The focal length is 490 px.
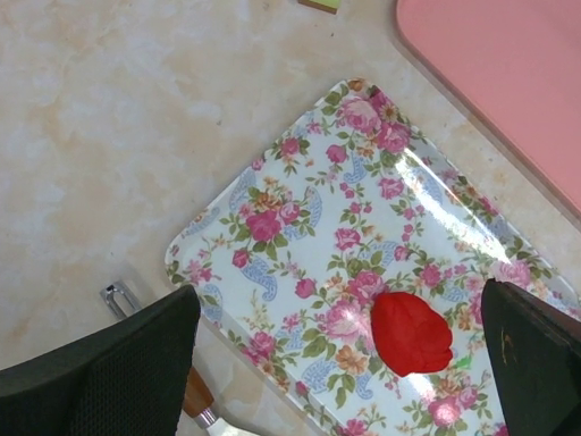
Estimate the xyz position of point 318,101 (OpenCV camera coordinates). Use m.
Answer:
(0.022, -0.088, 0.374)

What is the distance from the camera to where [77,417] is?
83mm

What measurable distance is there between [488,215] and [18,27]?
0.389 metres

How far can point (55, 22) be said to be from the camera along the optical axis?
1.307ft

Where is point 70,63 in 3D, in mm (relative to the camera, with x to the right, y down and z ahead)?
(-165, -118, 396)

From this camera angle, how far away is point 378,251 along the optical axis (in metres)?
0.379

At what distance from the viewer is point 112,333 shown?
108mm

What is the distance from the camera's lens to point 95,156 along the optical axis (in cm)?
39.0

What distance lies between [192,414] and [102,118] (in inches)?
9.09

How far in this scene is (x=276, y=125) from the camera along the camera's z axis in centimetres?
39.0

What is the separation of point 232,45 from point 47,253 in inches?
8.29

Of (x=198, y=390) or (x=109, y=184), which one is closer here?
(x=198, y=390)

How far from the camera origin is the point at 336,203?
382 mm

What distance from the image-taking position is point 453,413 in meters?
0.371

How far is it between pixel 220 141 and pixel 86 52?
0.121m

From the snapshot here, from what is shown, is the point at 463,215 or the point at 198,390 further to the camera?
the point at 463,215

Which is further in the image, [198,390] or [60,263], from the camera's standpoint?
[60,263]

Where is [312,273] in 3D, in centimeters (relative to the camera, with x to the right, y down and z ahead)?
(1.8, 4.3, 37.9)

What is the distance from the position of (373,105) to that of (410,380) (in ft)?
0.719

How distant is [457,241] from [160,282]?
23.3 cm

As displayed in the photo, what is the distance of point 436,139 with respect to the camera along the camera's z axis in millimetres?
389
